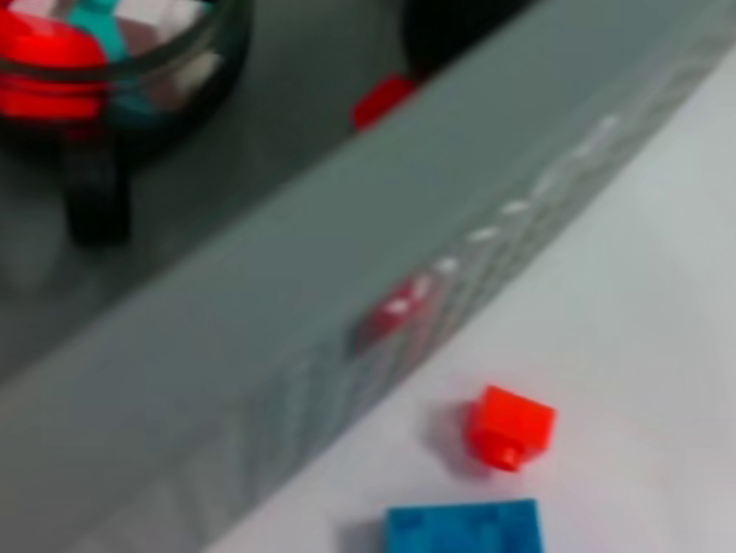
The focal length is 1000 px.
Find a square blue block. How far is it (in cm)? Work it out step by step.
Pixel: (466, 527)
Endpoints: (387, 526), (538, 526)
Size in the image = 538 - 387 = 151 px
Actual size ~ 3.1 cm
Distance = focal length * actual size / size in the image = 1000 * 3.1 / 151 = 20.5 cm
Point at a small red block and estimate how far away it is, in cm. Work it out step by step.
Pixel: (510, 425)
Endpoints: (471, 418), (546, 446)
Size in the image = sqrt((546 - 471)**2 + (446 - 418)**2) = 80 px
Actual size ~ 1.7 cm
Distance = focal length * actual size / size in the image = 1000 * 1.7 / 80 = 21.2 cm
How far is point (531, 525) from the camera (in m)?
0.205
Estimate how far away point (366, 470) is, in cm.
21.9
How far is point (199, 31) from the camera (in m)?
0.195
